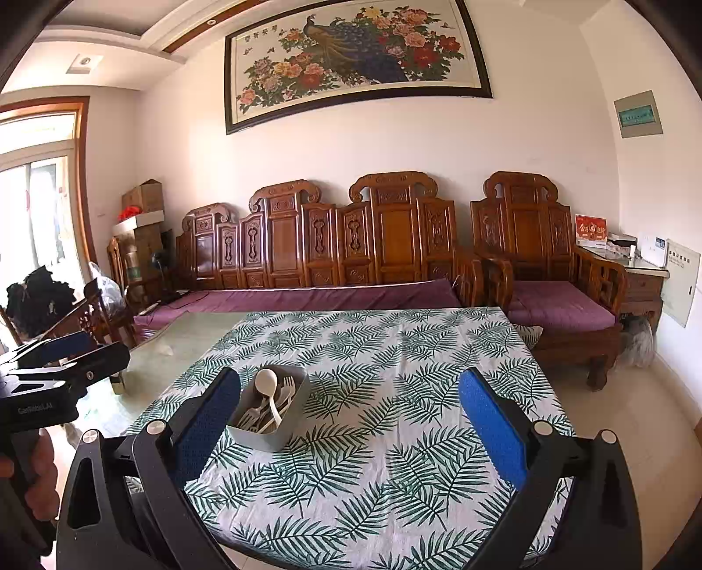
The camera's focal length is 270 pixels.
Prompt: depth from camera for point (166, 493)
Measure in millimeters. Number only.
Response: 42

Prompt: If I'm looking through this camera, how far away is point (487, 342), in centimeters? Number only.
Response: 67.1

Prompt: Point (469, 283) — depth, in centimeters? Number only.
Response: 104.6

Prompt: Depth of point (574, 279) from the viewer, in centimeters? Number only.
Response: 121.2

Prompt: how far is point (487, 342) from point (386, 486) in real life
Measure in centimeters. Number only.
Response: 49.2

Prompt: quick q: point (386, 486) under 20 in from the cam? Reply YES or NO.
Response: YES

